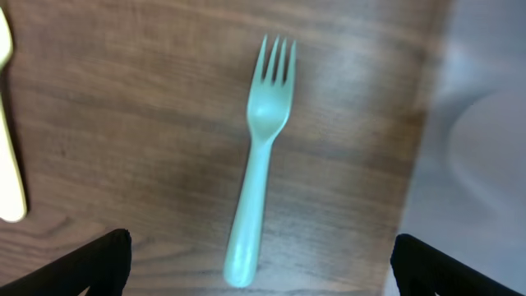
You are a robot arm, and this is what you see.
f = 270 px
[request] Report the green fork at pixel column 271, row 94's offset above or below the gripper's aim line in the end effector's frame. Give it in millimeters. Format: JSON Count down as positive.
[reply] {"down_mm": -31}
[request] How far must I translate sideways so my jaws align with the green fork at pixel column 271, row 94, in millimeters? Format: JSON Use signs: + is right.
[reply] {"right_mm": 5}
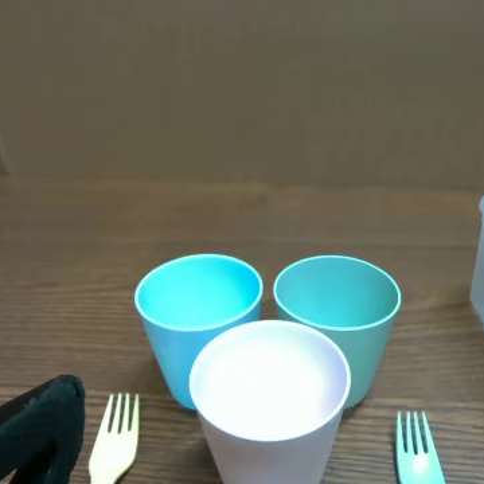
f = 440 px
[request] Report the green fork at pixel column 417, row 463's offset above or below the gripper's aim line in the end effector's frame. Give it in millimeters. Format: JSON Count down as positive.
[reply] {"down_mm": 158}
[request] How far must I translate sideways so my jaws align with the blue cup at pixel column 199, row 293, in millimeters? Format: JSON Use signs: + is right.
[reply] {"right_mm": -70}
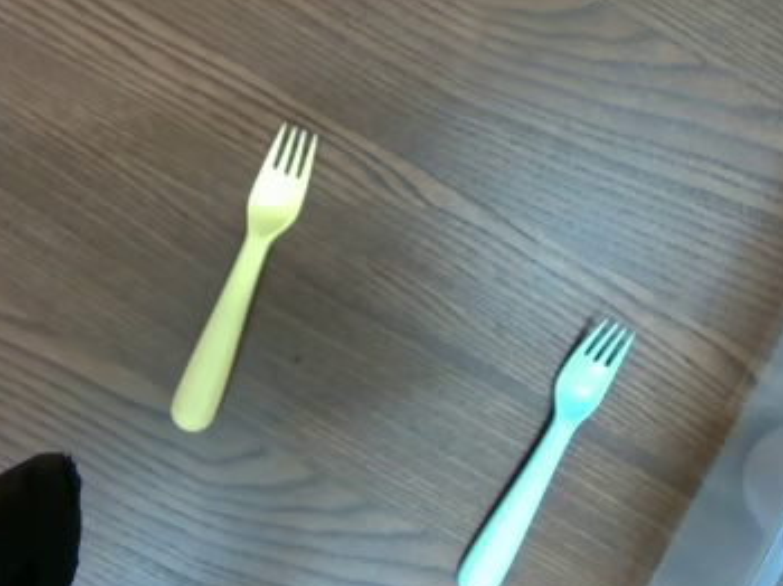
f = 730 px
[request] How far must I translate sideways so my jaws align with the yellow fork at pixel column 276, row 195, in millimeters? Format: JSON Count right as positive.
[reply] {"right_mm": -82}
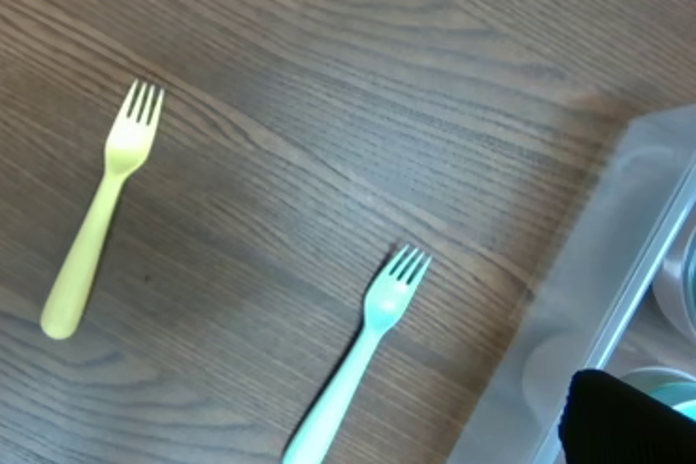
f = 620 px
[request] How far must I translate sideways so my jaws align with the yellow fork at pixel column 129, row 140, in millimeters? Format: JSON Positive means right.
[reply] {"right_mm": -82}
